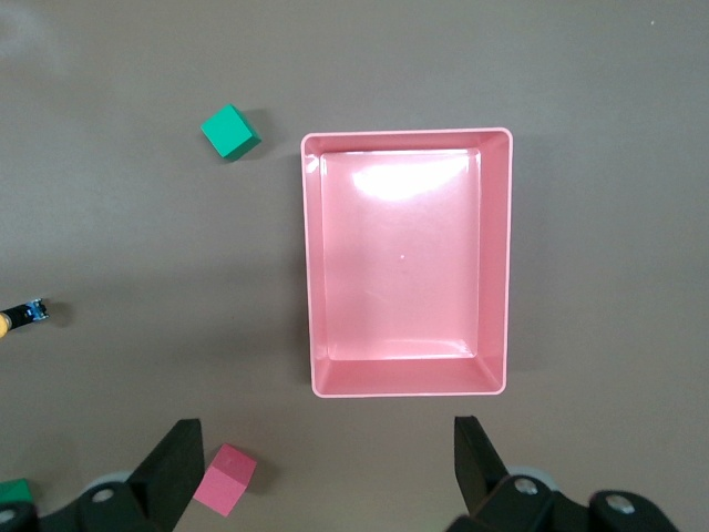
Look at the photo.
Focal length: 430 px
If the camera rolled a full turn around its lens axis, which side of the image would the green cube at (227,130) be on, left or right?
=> left
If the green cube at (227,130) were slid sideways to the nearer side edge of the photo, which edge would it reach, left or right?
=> left
